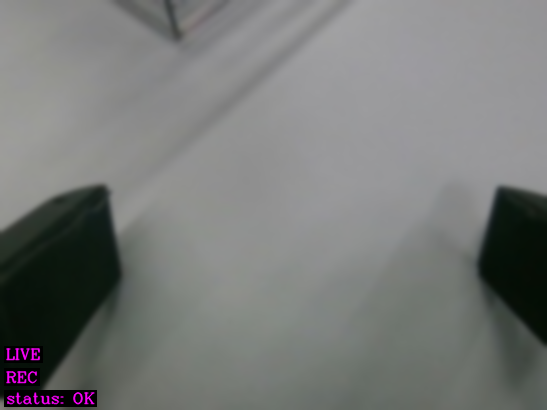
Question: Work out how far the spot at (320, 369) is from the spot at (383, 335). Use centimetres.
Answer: 1.8 centimetres

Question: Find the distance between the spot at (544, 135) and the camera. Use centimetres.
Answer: 11.3 centimetres

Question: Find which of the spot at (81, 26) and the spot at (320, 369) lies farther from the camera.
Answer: The spot at (81, 26)

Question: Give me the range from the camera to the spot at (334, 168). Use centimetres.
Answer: 10.8 centimetres

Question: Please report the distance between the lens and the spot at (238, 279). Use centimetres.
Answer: 9.5 centimetres

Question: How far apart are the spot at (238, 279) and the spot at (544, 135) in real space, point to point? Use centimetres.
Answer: 10.2 centimetres

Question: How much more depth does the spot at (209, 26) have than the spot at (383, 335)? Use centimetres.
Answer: 3.9 centimetres

